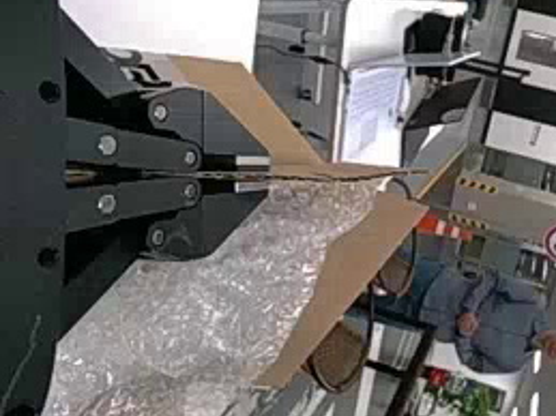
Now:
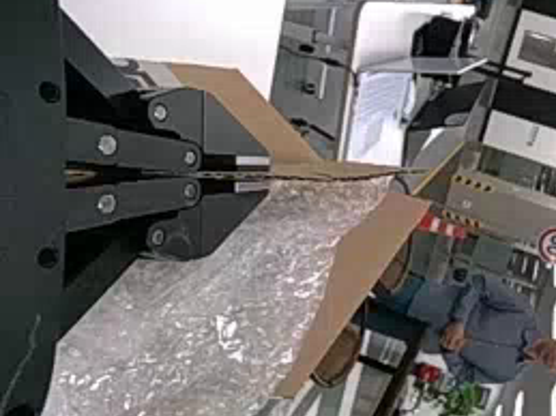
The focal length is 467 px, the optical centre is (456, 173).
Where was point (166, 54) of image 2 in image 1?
[133, 40]
